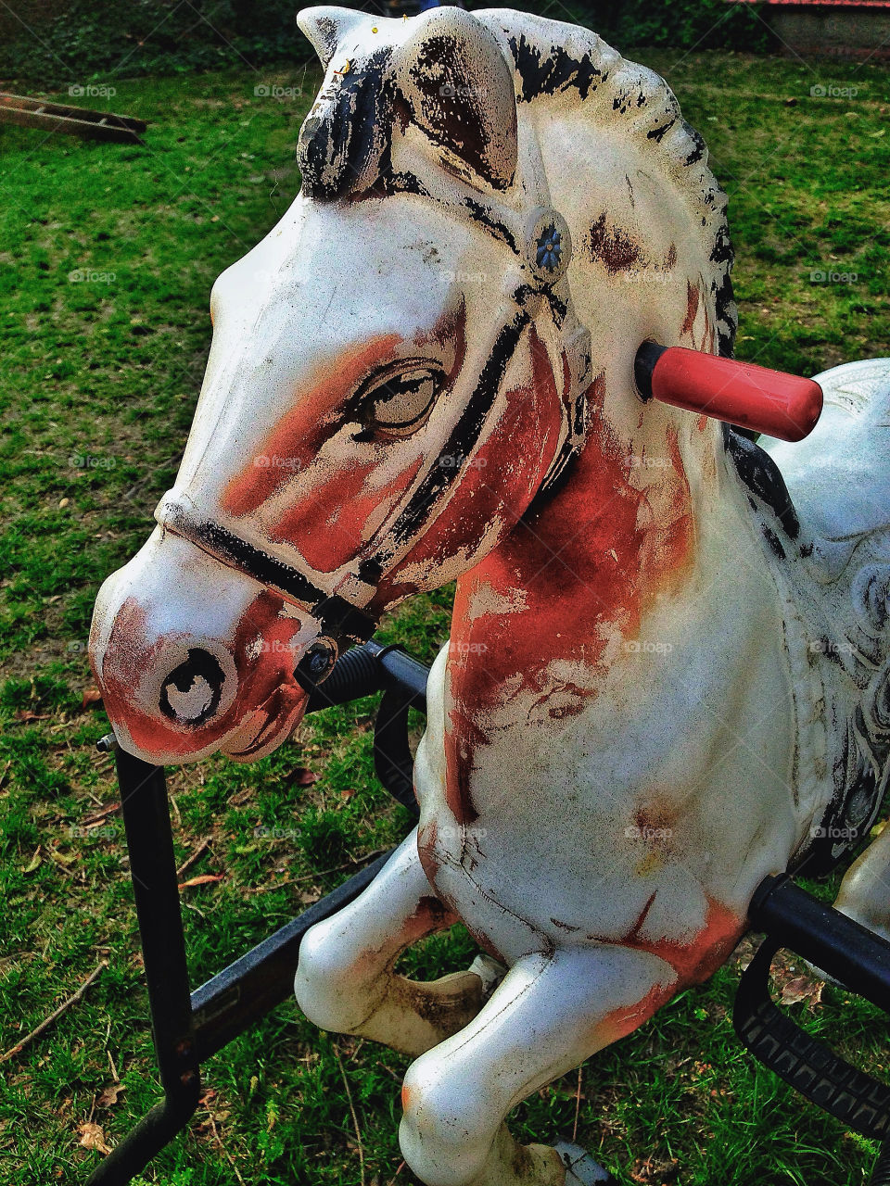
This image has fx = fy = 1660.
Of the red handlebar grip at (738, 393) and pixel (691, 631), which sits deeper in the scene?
pixel (691, 631)
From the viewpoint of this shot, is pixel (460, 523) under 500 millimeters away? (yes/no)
No
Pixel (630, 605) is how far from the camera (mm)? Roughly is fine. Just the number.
976
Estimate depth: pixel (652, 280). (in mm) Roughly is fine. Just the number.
914
